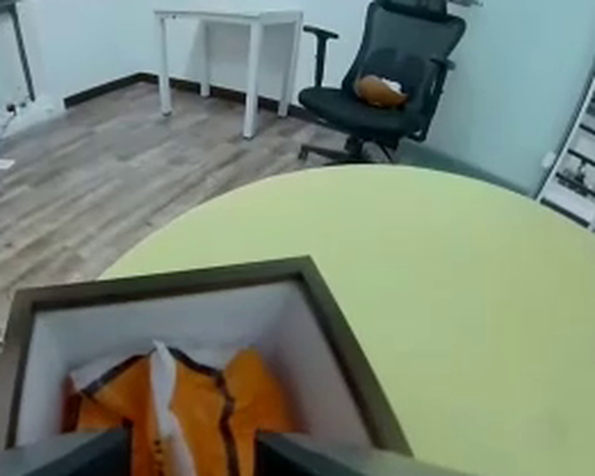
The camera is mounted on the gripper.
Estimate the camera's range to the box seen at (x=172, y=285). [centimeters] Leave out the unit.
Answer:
13.7
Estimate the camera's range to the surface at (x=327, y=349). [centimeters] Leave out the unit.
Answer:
13.5
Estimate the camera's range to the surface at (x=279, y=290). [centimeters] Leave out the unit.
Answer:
16.1
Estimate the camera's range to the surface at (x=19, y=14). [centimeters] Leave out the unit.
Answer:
161.1
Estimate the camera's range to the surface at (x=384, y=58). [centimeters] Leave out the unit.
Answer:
173.5
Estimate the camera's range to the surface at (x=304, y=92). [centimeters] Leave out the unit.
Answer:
157.1
